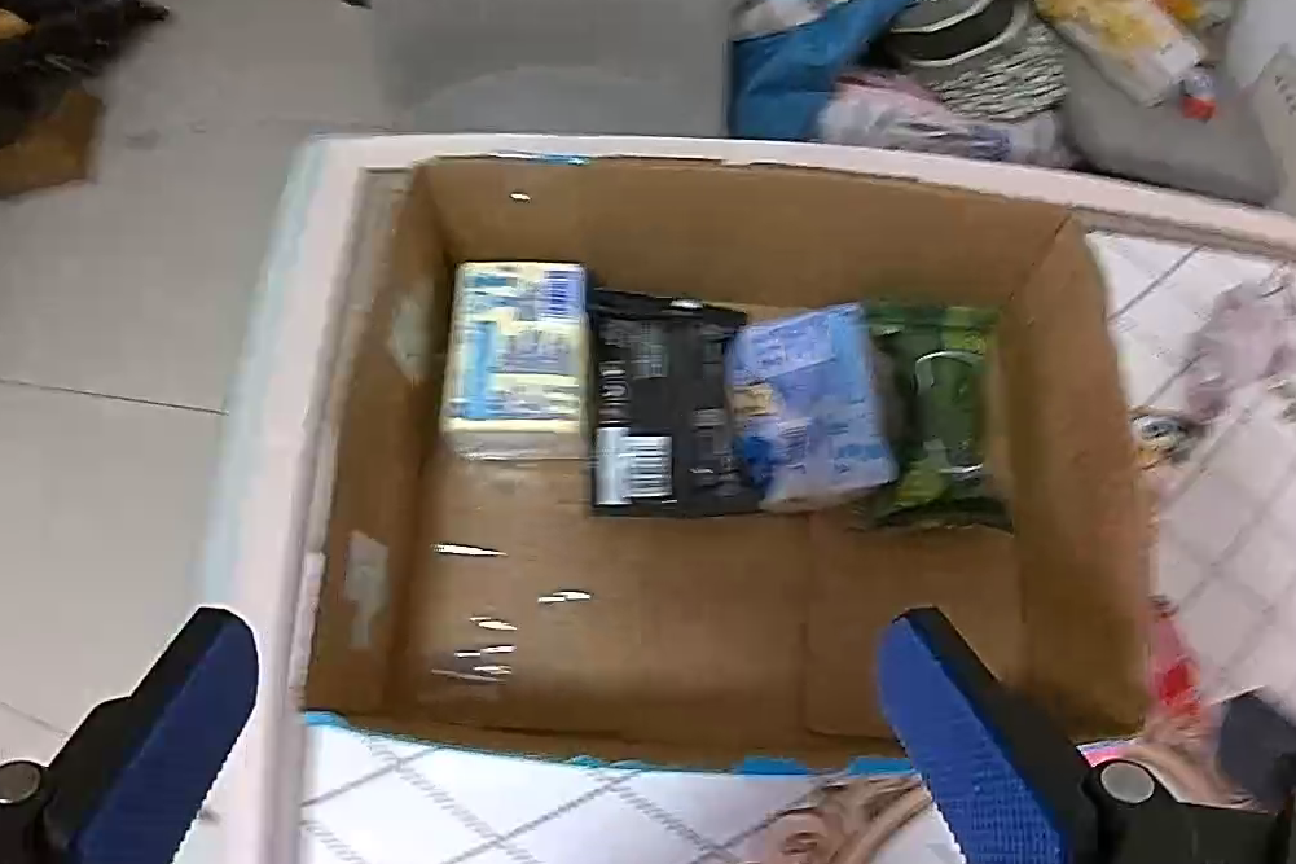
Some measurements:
Versus the black pack at (x=663, y=397), is the green pack at (x=936, y=397) further right or further left in the image? Right.
For the yellow pack at (x=515, y=358) to end up at the green pack at (x=936, y=397), does it shift right or left? Right.
Assess: is the yellow pack at (x=515, y=358) too wide for a finger spread of 9 cm? Yes or no? No.
quick one: does the light blue pack at (x=809, y=403) move right or left to get to the yellow pack at (x=515, y=358)? Left.
Imagine someone sliding the open cardboard box at (x=1062, y=411) over to the yellow pack at (x=515, y=358). Right or left, in the image? Left.
